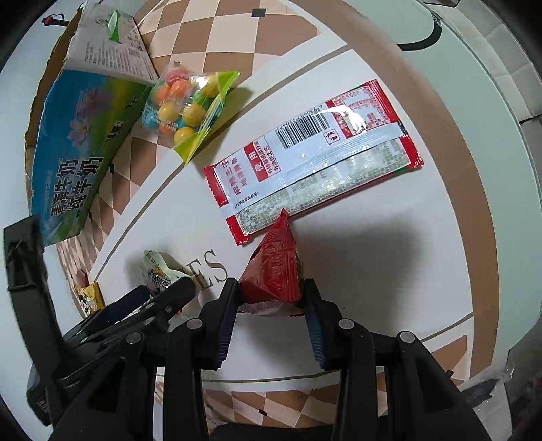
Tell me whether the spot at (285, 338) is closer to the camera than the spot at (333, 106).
No.

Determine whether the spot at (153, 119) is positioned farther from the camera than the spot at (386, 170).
Yes.

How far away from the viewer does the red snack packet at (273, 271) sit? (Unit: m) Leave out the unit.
0.102

